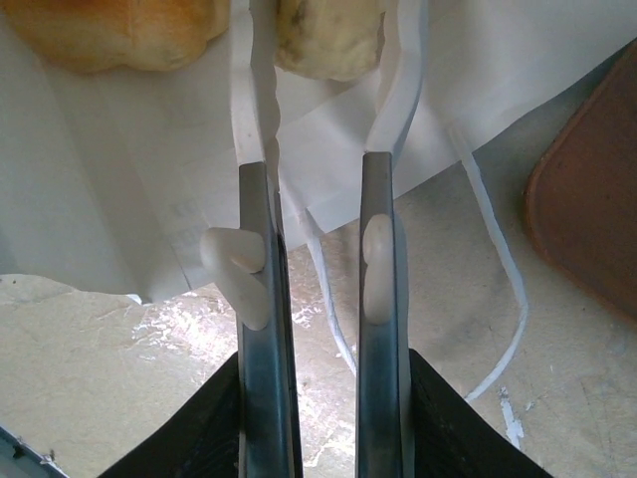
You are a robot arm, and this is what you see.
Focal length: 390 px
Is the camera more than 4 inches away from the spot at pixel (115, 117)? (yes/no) Yes
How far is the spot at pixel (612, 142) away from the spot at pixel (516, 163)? Approximately 4.1 centimetres.
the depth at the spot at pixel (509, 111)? Around 16.1 centimetres.
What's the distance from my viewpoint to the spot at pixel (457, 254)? The spot at pixel (457, 254) sits about 17.8 centimetres away.
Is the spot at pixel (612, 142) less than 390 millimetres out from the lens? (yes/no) Yes
